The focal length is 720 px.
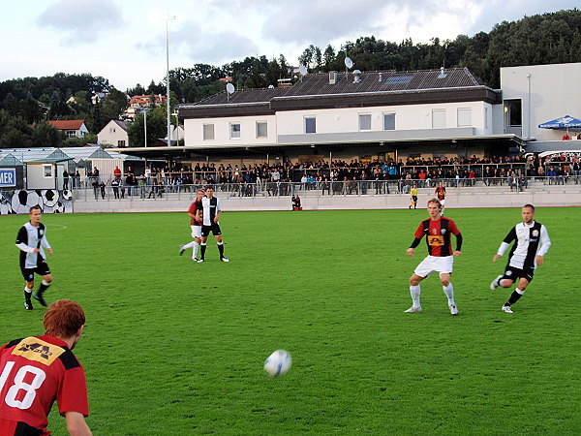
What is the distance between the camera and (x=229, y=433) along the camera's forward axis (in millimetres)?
6508

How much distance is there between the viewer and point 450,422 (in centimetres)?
664

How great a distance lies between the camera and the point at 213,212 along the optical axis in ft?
64.6

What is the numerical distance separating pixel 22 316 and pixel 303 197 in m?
36.2

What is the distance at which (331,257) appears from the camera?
67.5 ft

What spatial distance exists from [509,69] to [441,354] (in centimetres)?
5584

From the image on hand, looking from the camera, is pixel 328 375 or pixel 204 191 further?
pixel 204 191

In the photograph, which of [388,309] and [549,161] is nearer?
[388,309]

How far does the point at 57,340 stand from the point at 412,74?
6136cm

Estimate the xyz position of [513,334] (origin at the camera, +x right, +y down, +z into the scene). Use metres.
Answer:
(3.18, 1.66, 10.23)

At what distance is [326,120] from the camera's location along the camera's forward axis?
60.9 m

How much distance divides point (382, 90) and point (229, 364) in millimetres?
53694

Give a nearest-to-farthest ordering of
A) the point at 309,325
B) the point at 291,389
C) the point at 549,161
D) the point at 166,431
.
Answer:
the point at 166,431 → the point at 291,389 → the point at 309,325 → the point at 549,161

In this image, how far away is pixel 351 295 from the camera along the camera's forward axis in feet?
45.7

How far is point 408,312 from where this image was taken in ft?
39.4

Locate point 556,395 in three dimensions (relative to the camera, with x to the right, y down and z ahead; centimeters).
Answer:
(273, 182, 738)

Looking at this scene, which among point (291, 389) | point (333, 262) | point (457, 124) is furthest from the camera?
point (457, 124)

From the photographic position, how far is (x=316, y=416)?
693 centimetres

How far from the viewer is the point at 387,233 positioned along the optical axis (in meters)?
27.7

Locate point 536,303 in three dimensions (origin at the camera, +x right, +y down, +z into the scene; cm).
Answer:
(436, 152, 1271)

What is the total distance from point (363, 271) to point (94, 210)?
37322mm

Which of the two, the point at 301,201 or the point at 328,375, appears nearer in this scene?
the point at 328,375

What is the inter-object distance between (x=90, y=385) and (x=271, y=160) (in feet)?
175
